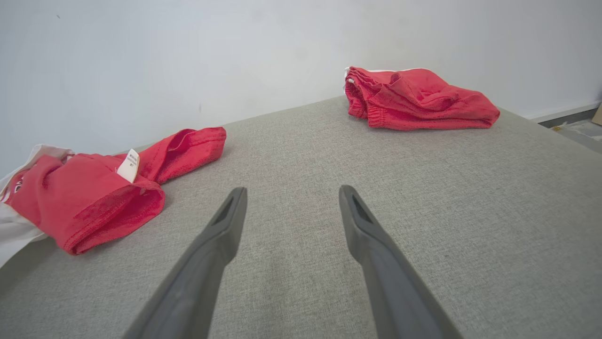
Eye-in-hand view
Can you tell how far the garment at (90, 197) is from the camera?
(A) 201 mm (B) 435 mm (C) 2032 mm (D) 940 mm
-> A
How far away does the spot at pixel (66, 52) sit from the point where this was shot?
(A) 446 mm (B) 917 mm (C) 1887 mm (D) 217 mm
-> A
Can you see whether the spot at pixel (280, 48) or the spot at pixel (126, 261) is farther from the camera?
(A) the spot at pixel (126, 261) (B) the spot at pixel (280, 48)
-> B
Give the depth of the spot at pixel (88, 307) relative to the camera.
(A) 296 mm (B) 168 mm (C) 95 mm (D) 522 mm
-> B
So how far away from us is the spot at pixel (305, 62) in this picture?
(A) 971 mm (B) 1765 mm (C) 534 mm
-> C
